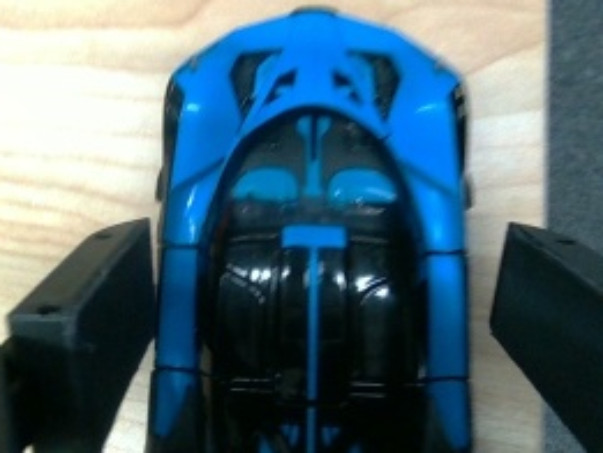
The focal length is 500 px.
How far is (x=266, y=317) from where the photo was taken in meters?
0.082

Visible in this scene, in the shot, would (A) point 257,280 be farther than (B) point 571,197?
No

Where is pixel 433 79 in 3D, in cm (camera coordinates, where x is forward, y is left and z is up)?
(9.4, -2.4, 2.7)

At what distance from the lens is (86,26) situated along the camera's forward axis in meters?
0.142

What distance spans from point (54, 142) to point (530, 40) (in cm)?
13.3

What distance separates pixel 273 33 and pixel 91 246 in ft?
0.174

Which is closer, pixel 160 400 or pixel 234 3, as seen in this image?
pixel 160 400

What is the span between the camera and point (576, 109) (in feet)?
2.619

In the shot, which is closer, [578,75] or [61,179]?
[61,179]

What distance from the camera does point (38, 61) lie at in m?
0.139

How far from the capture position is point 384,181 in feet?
0.294

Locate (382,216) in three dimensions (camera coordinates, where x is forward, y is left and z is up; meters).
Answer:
(0.088, -0.014, 0.002)

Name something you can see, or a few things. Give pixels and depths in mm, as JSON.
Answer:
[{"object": "blue toy car", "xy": [310, 266], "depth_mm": 82}]

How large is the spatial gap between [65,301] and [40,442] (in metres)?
0.021

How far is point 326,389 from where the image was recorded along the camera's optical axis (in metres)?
0.080

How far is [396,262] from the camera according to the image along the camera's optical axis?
0.281 ft

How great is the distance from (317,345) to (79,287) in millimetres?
37

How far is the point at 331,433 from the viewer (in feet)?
0.261
